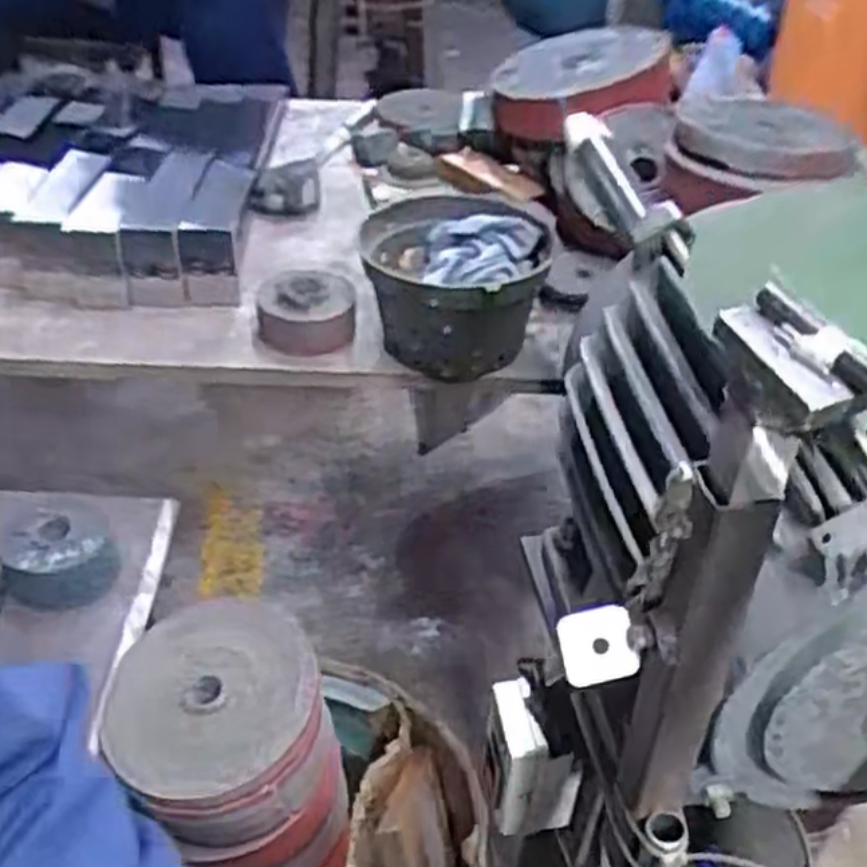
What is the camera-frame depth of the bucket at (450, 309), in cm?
90.8
